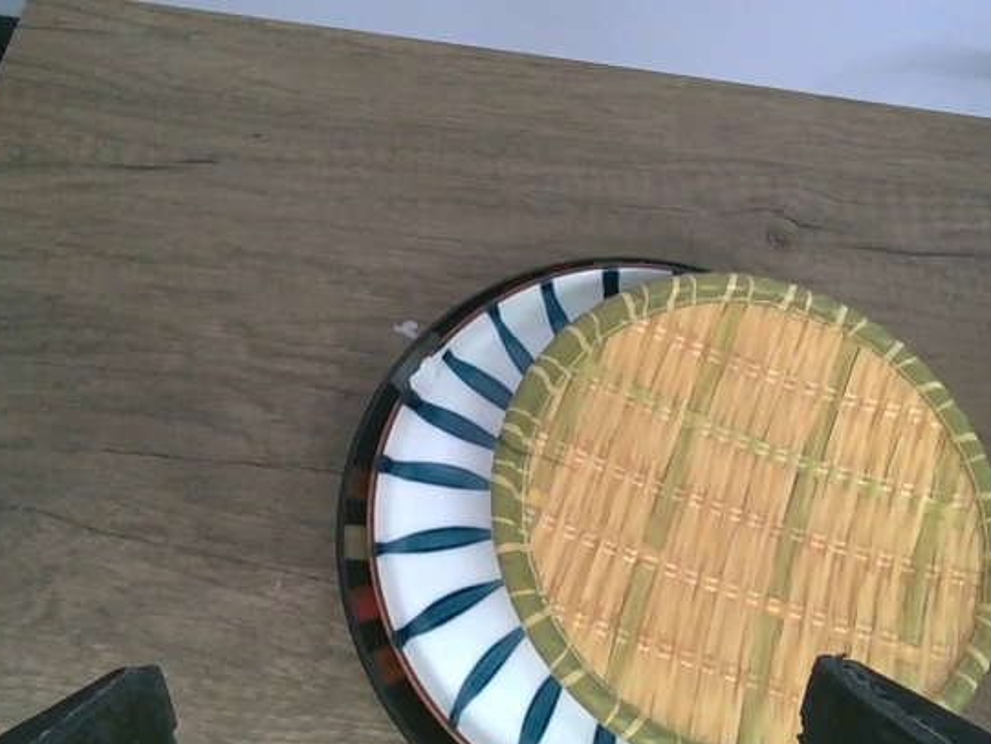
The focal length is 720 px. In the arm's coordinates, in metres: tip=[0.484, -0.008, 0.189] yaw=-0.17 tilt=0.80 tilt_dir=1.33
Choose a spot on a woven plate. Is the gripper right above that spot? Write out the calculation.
Woven plate: at (742, 490)
Spot straight below the gripper: (459, 716)
Gap right in the image ≈ 0.102 m
Gap up in the image ≈ 0.075 m
Image right, in the arm's axes = (cos(yaw), sin(yaw)) = (cos(-0.17), sin(-0.17)) = (0.986, -0.169)
Image up, in the arm's axes = (-sin(yaw), cos(yaw)) = (0.169, 0.986)
Move = gap right × image right + gap up × image up = 0.102 × (0.986, -0.169) + 0.075 × (0.169, 0.986) = (0.113, 0.057) m
New position = tip + move = (0.484, -0.008) + (0.113, 0.057) = (0.597, 0.049) m
Length of the move = √(0.113² + 0.057²) = 0.127 m
Lined up (within 0.02 m)? 0.127 ≥ 0.02, so no
